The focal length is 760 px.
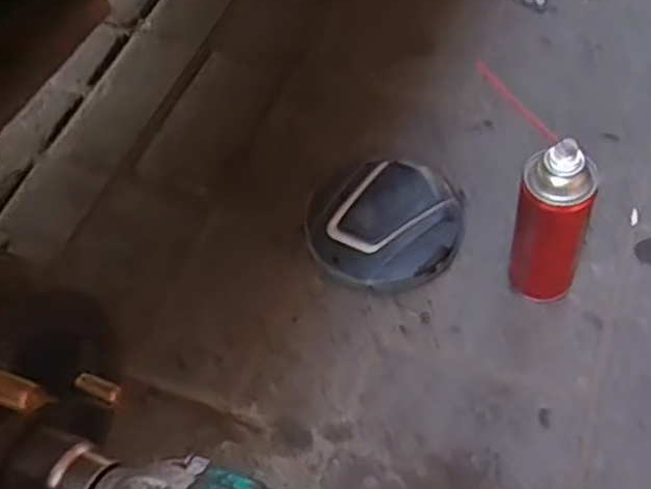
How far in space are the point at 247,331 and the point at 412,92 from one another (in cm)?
32.8

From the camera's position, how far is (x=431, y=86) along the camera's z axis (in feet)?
2.756

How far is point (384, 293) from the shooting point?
695 millimetres

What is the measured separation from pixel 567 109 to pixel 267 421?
0.460 meters

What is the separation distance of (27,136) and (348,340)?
0.415m

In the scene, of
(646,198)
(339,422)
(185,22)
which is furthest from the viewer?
(185,22)

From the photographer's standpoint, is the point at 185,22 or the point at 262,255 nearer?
the point at 262,255

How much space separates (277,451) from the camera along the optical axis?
625mm

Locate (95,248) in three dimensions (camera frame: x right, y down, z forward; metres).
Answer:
(-0.212, 0.005, 0.731)

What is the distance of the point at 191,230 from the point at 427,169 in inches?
9.51

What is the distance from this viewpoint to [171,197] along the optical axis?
30.45 inches

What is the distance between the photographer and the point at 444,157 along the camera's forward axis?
78.9 centimetres

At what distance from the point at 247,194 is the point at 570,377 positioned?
0.362 meters

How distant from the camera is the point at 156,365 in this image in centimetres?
68.2

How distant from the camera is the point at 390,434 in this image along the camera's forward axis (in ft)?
2.057

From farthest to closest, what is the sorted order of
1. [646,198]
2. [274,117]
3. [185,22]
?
[185,22] > [274,117] > [646,198]

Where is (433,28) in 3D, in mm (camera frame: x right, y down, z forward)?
(126, -247, 887)

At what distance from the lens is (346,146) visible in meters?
0.805

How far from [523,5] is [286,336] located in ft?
1.652

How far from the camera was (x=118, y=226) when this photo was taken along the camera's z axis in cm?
74.8

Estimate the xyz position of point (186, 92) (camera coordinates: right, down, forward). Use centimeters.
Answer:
(-15.0, -16.5, 86.4)

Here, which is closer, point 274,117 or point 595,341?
point 595,341

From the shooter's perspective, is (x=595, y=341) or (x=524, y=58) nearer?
(x=595, y=341)
